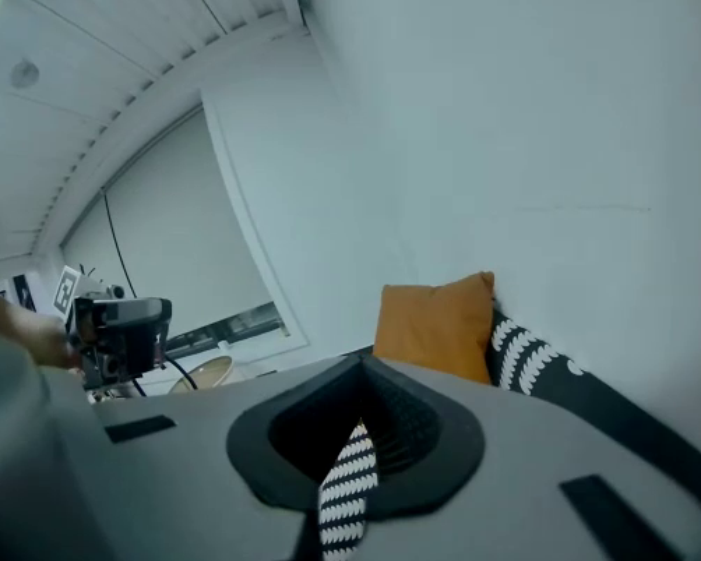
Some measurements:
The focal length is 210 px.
Operator: Between the cushion seen at (436, 325) and point (196, 314), how far is it (mm)? Just the number.
Robot: 1911
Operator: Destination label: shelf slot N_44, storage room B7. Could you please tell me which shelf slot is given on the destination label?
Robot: The shelf slot on the label is N_44.
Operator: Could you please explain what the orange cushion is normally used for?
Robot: It is normally used for resting or leaning on comfortably.
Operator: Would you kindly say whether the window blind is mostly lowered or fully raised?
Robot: Mostly lowered
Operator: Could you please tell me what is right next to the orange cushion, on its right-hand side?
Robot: A dark fabric with a white pattern is next to the orange cushion.
